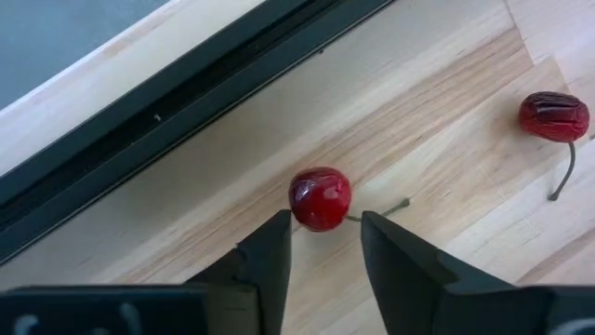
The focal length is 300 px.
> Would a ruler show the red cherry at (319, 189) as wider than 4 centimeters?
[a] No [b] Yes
a
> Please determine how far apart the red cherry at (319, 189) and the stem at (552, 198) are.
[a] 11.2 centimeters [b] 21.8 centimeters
a
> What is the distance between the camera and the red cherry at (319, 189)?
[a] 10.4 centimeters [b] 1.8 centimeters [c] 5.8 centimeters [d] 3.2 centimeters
a
